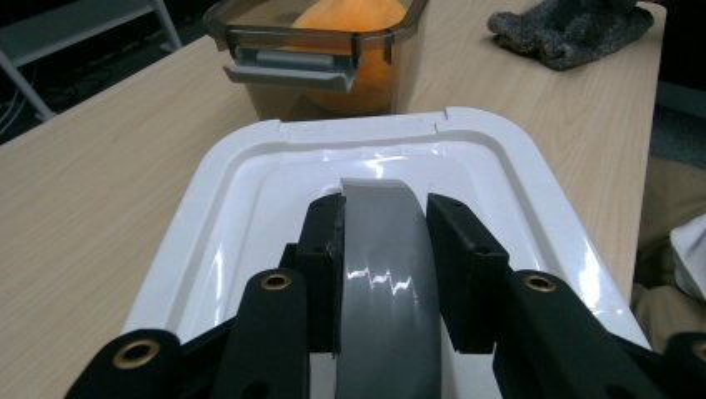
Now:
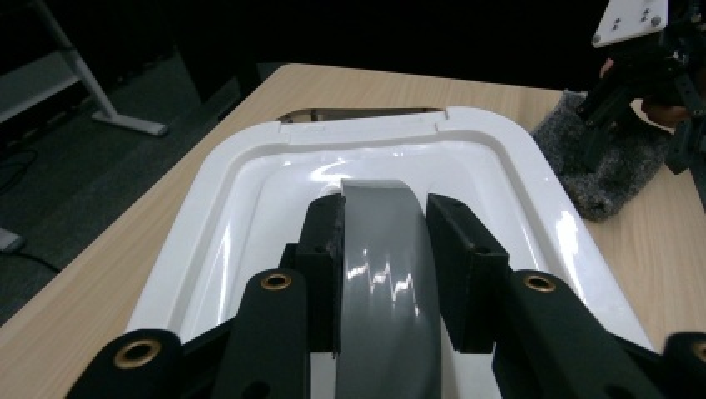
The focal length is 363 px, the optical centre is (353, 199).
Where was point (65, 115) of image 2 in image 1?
[138, 44]
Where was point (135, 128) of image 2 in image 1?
hidden
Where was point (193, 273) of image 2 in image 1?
moved
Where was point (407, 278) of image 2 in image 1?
moved
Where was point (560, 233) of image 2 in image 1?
moved
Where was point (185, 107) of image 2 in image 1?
hidden
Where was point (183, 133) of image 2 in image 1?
hidden
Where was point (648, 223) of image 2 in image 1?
[604, 74]
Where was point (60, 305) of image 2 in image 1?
[134, 87]
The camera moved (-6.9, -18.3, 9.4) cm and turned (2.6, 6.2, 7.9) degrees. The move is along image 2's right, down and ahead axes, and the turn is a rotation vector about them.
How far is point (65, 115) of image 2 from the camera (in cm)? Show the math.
In image 1: (138, 44)
Lens distortion: small
With the camera's turn undone = (138, 44) rotated by (-2.6, -6.2, -7.9) degrees = (66, 87)
Disparity in y = 87 - 115 = -28 px
Pixels from centre = 87 - 199 = -112 px
Depth = (focal length * move down - pixels from centre * move ahead) / disparity = (363 * (-18.3) - (-112) * 9.4) / (-28) = (-6642.9 - (-1052.8)) / (-28) = -5590.1 / (-28) = 199.6 cm
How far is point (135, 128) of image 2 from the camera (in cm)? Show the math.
In image 1: hidden, so can't triangulate
Estimated depth: about 178.6 cm
